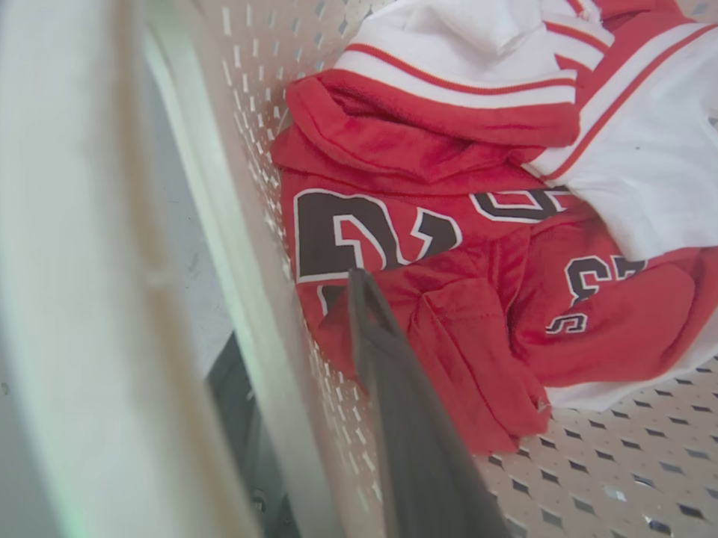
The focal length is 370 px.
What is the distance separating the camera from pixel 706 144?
0.220m

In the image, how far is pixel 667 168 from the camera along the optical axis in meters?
0.217

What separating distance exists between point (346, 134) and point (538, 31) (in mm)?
114

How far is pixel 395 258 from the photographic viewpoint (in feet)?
0.670

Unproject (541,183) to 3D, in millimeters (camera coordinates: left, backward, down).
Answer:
(-102, -214, -49)

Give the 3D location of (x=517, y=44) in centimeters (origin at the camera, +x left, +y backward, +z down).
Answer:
(-8.0, -18.5, -11.3)

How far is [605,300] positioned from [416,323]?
0.329ft

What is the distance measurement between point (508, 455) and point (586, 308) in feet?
0.287

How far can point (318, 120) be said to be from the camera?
0.181m

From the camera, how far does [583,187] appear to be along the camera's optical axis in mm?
212

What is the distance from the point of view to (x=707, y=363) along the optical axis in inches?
7.96

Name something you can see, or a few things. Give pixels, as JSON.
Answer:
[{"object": "white handle", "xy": [66, 262]}]

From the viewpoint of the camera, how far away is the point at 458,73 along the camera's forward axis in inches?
7.43

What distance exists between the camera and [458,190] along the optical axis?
21.0cm

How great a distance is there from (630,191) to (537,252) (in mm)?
63
